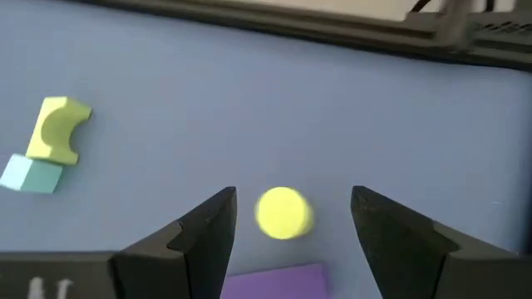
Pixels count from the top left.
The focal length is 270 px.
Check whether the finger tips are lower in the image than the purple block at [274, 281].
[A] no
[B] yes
A
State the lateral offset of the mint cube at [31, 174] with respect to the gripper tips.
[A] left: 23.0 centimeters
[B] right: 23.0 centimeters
A
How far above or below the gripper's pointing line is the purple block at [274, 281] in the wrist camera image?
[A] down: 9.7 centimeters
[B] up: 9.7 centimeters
A
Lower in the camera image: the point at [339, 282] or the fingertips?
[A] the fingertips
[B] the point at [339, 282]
B
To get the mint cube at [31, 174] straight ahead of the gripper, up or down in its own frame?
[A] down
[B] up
A
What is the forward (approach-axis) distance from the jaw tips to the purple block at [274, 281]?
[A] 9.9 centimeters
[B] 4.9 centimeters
B
